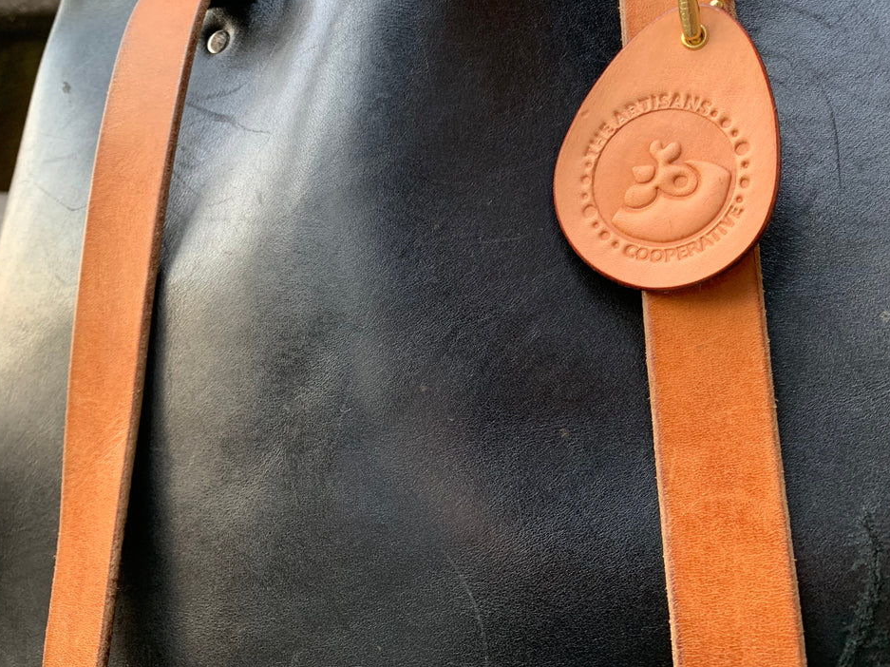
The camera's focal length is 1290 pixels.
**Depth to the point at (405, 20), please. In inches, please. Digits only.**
11.8

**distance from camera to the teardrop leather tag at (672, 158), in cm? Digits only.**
27.1

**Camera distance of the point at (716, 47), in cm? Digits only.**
27.3

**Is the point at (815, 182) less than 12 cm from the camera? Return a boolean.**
false

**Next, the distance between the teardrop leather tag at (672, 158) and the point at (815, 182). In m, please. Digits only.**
0.031

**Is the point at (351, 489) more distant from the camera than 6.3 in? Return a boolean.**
true

